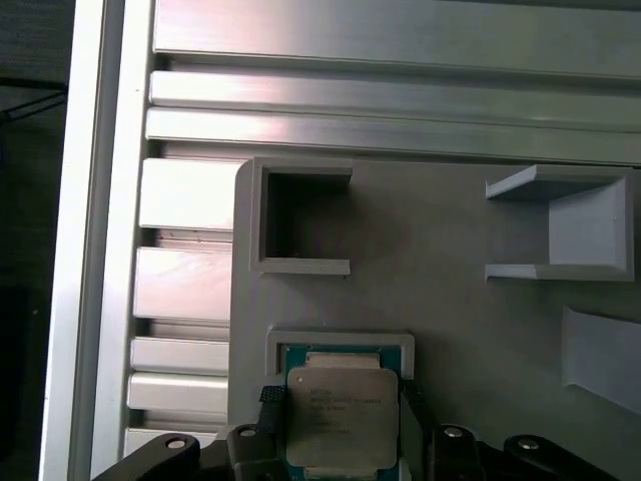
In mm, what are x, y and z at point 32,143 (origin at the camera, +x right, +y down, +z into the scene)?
(-760, -268, 1044)

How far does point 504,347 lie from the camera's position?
167 millimetres

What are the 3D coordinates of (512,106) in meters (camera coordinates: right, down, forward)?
(0.088, -0.063, 0.179)

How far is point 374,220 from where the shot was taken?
169 mm

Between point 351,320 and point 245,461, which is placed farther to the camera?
point 351,320

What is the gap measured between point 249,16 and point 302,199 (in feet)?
0.291

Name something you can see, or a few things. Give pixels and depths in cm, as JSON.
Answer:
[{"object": "grey fixture", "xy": [451, 331], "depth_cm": 16.7}, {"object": "cpu", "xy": [342, 420], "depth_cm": 14.8}]

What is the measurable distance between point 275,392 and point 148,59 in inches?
6.10

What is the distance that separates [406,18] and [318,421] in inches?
6.93

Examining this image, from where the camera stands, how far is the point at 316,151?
17.9 centimetres

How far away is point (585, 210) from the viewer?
14.6 cm

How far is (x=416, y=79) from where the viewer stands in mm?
181

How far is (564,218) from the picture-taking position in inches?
6.26

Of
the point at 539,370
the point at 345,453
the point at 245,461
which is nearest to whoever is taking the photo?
the point at 245,461

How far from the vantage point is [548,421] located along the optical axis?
0.544 ft

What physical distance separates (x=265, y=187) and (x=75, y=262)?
0.339 feet

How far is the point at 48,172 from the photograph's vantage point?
1041 millimetres
